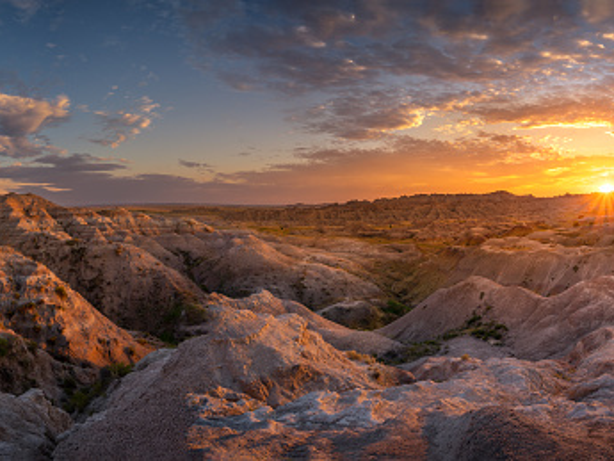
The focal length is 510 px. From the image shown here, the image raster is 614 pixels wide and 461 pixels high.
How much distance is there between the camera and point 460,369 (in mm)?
22329

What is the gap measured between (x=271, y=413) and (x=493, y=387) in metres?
8.80

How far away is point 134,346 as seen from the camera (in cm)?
2998

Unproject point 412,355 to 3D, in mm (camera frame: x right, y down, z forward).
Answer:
(6689, 7886, 32156)

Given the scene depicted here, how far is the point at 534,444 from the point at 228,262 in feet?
176

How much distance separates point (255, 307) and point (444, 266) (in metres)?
35.4

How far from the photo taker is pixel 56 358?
2534cm

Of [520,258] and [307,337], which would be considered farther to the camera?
[520,258]

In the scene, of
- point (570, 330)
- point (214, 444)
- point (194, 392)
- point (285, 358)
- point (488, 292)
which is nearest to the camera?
point (214, 444)

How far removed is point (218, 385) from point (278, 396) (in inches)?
83.3

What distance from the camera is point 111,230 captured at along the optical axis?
195ft

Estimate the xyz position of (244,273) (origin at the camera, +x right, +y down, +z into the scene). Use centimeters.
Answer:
(-708, 496, 5968)

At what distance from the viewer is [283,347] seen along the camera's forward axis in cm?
1809

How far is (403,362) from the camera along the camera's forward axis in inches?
1226

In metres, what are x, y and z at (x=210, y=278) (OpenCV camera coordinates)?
(-11.09, 5.63, 60.46)

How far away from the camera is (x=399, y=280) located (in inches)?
2767

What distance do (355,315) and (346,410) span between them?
111 ft

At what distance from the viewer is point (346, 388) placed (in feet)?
58.1

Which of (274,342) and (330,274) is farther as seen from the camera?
(330,274)

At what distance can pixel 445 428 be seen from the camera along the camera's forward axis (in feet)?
40.2

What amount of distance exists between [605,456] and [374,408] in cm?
559

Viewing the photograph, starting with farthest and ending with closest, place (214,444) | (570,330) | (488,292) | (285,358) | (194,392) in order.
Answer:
1. (488,292)
2. (570,330)
3. (285,358)
4. (194,392)
5. (214,444)
